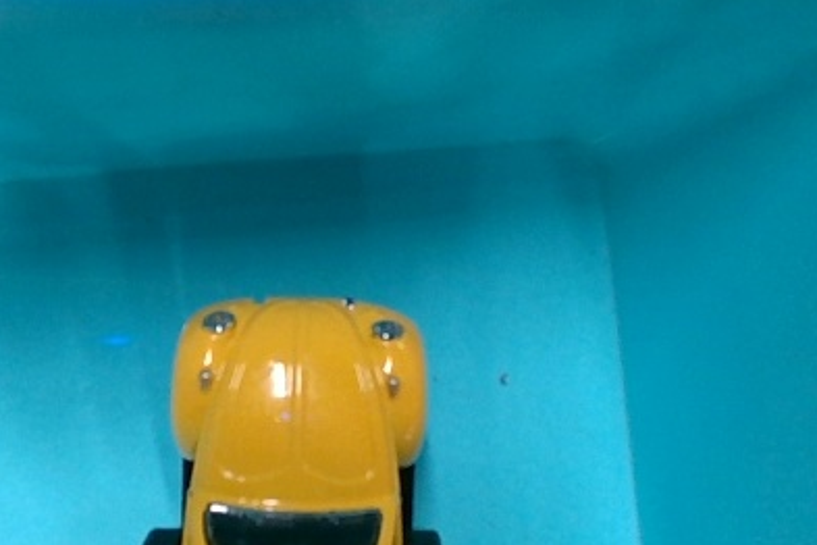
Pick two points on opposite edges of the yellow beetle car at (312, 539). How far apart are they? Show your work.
Physical span ≈ 3.9 cm
Edge pixels: (183, 539), (403, 540)
Span in the image = √((403 − 183)² + (540 − 539)²) = 220 px
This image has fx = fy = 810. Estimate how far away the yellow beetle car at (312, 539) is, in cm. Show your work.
Distance = focal length × physical span / span in the image = 810 × 3.9 / 220 = 14.4 cm
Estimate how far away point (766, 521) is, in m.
0.188
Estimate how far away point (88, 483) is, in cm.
19.3
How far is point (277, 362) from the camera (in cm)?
14.9
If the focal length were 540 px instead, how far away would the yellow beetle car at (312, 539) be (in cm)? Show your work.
Distance = focal length × physical span / span in the image = 540 × 3.9 / 220 = 9.6 cm
